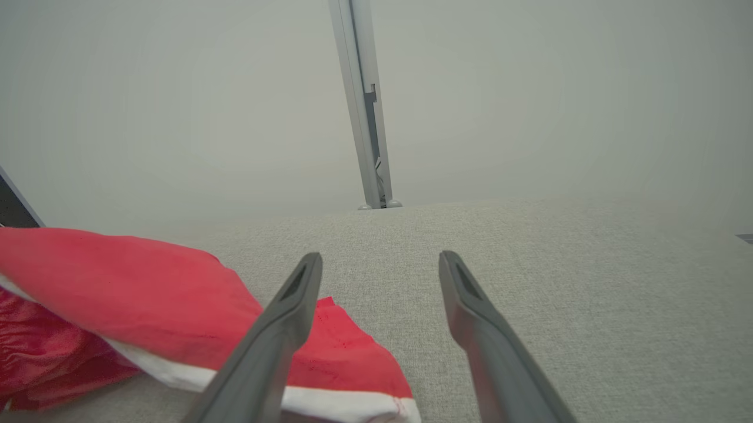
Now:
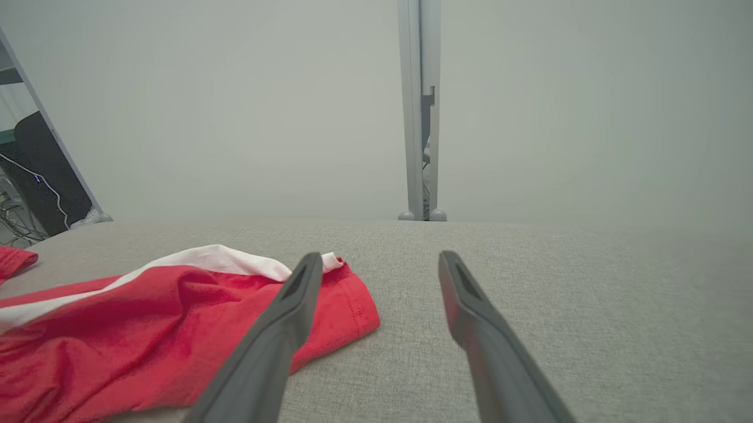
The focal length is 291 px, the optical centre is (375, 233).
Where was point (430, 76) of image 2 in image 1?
[370, 74]
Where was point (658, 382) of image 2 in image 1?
[552, 310]
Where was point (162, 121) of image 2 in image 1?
[107, 137]
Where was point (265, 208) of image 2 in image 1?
[224, 216]
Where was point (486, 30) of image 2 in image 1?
[415, 29]
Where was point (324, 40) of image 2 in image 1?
[264, 46]
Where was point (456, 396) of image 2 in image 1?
[389, 341]
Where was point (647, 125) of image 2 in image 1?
[566, 105]
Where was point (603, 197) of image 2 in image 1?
[538, 173]
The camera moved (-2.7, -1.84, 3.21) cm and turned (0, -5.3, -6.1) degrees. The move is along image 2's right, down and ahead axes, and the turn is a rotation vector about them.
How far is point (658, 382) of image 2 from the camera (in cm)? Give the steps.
In image 1: (552, 310)
Lens distortion: too large to triangulate
Estimated depth ~ 16.3 cm
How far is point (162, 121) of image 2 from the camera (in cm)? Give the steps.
In image 1: (107, 137)
Lens distortion: small
Corrected for the turn = (107, 137) rotated by (0, 5.3, 6.1) degrees = (163, 120)
Shift in x = 163 - 162 = 1 px, too small to triangulate
Estimated depth ~ 69.7 cm
